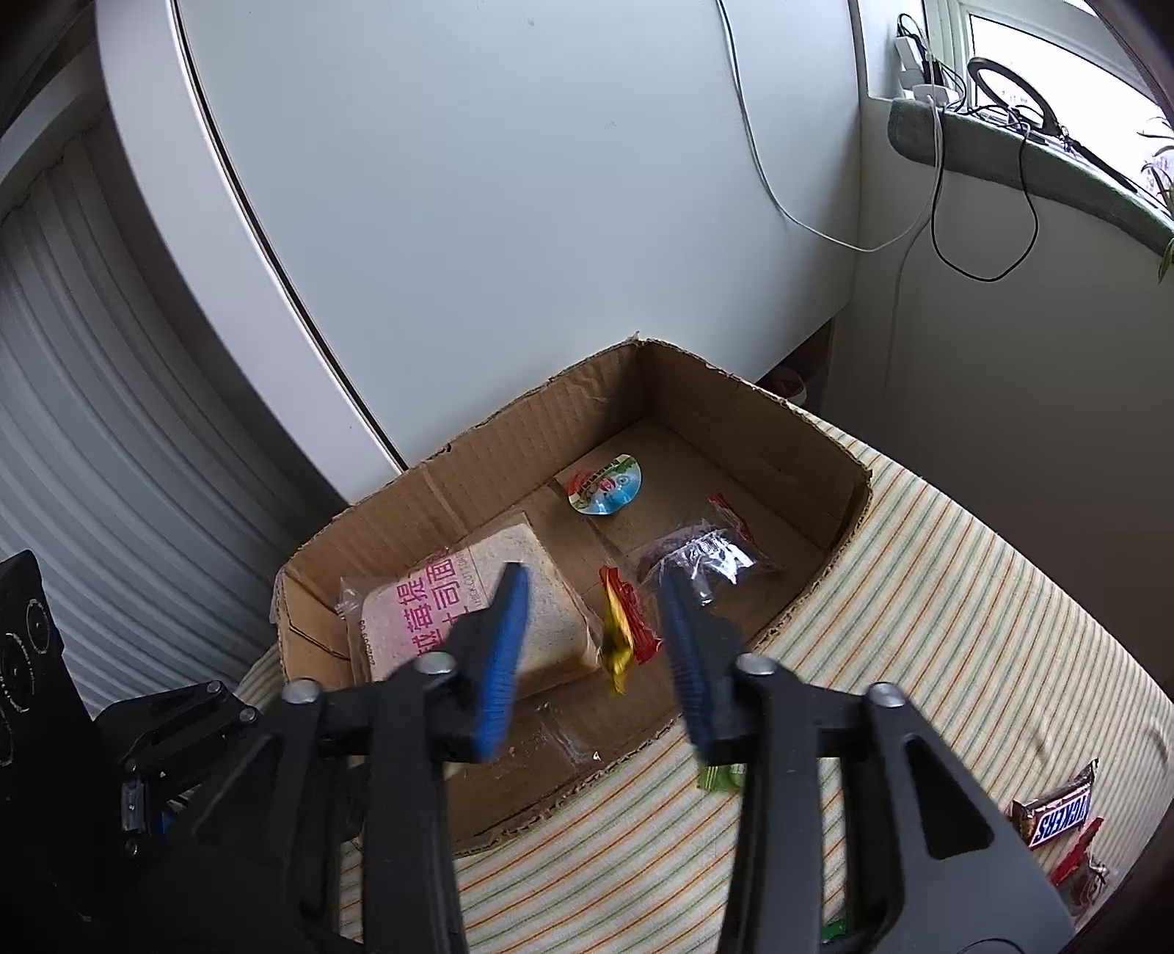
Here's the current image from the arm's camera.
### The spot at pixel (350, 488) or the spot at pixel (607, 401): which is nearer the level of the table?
spot at pixel (607, 401)

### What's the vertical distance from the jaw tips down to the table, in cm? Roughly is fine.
9

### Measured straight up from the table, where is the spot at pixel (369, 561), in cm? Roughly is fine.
3

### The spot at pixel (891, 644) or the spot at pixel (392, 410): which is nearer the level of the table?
spot at pixel (891, 644)

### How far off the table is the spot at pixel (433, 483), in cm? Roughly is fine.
5

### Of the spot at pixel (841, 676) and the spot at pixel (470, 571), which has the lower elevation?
spot at pixel (841, 676)

